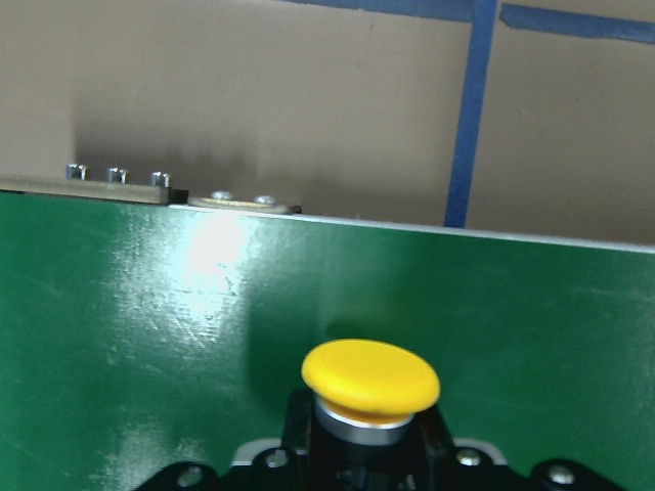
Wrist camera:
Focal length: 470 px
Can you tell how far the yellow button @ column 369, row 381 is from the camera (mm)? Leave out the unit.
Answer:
135
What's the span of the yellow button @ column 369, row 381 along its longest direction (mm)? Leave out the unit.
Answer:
41
